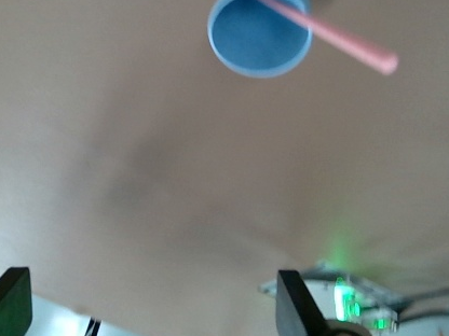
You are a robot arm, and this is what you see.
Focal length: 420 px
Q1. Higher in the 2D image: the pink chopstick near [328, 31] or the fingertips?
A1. In the 2D image, the pink chopstick near [328, 31] appears higher than the fingertips.

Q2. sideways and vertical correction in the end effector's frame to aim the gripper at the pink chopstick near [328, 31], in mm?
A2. It's 103 millimeters right and 109 millimeters up.

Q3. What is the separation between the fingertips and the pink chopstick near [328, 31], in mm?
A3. About 189 millimeters straight-line.

